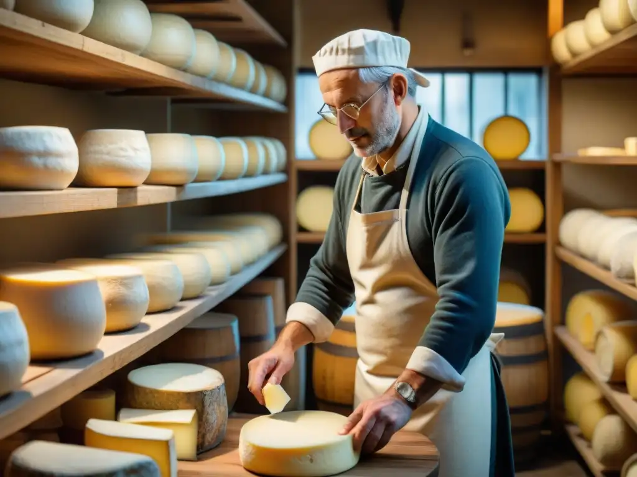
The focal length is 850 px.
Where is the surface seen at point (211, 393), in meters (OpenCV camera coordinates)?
(-0.25, 0.36, 1.98)

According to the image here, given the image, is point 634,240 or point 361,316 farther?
point 634,240

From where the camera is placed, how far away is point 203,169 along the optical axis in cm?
285

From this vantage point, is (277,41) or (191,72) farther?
(277,41)

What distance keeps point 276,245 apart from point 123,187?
2414 millimetres

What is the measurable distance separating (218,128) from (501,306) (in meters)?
1.91

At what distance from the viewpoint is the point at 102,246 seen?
2.83 meters

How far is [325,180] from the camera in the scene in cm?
512

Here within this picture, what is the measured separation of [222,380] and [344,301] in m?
0.47

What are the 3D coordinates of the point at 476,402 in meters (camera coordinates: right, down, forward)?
(0.40, 0.42, 2.17)

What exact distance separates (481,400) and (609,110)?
3.12 metres

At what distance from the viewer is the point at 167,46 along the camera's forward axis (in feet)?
8.08

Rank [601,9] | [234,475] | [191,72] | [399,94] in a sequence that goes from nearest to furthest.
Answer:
[234,475], [399,94], [191,72], [601,9]

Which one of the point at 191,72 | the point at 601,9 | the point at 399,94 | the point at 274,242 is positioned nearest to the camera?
the point at 399,94

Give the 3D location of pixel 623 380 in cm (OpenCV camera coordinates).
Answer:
(123, 57, 340)

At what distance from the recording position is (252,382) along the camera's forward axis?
81.7 inches

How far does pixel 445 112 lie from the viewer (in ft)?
16.5

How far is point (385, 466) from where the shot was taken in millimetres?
1761

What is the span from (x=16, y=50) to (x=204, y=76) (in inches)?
48.1

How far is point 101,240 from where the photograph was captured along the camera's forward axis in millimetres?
2818

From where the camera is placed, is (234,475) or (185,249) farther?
(185,249)

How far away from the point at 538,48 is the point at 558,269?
4.22 ft

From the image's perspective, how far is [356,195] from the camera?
231 cm
